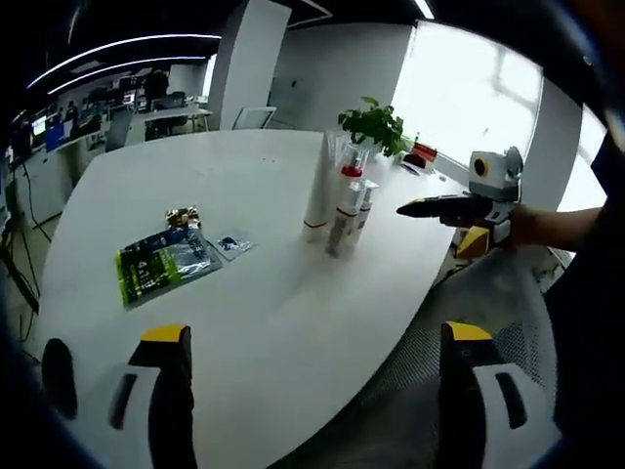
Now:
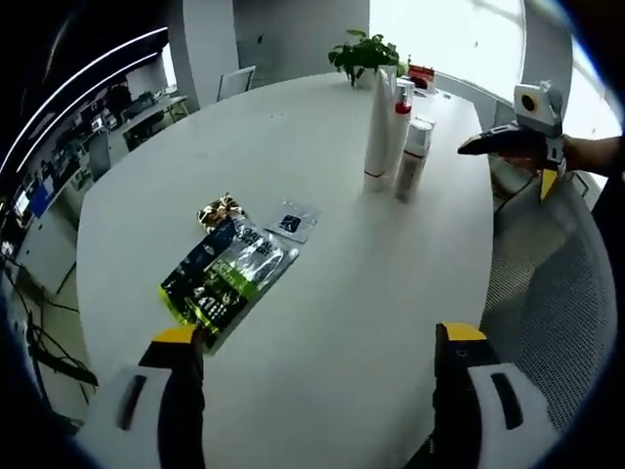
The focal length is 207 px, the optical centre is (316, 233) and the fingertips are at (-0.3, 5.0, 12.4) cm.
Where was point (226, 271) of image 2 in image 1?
[166, 258]
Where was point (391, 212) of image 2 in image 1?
[315, 261]
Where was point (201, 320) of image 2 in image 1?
[134, 284]
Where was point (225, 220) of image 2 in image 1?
[183, 224]
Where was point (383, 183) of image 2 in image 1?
[320, 235]
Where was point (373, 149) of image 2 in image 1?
[313, 201]
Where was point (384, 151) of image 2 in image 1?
[322, 206]
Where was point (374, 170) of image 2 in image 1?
[311, 221]
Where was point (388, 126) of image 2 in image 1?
[328, 183]
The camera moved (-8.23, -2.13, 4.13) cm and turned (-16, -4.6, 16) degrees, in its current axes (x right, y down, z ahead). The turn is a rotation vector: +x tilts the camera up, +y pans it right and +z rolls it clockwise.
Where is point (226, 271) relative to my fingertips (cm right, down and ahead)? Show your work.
Match in image 1: (166, 258)
Lens distortion: too large to triangulate
Estimated depth ≈ 22.2 cm
Right of the camera ≈ -10.6 cm
Down from the camera ≈ 4.4 cm
Offset = (right, down, depth) - fingertips = (-10.6, 4.4, 22.2) - (-0.3, 5.0, 12.4) = (-10.3, -0.6, 9.8) cm
Between the fingers? no
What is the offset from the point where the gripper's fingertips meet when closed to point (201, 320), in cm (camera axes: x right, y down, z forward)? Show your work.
Match in image 1: (134, 284)
Lens distortion: too large to triangulate
Estimated depth ≈ 18.5 cm
Right of the camera ≈ -12.6 cm
Down from the camera ≈ 9.5 cm
Offset = (right, down, depth) - fingertips = (-12.6, 9.5, 18.5) - (-0.3, 5.0, 12.4) = (-12.3, 4.5, 6.1) cm
Between the fingers? no
